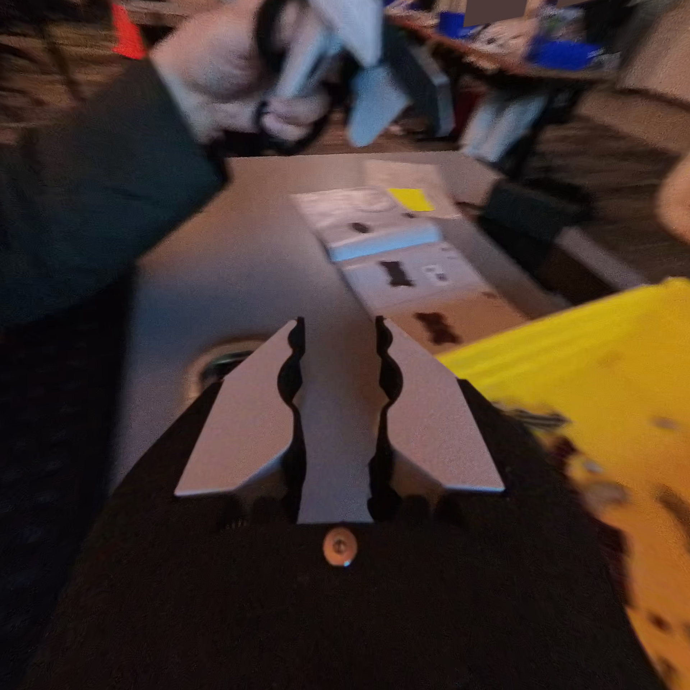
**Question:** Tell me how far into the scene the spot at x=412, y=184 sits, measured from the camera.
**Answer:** 0.56 metres

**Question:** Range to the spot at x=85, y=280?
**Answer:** 0.26 metres

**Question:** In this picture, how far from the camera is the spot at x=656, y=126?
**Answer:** 3.72 metres

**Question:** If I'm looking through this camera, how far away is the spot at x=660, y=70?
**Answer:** 4.31 metres

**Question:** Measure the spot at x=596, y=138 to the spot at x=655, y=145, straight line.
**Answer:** 0.79 metres

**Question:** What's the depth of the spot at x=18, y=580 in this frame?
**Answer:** 0.16 metres

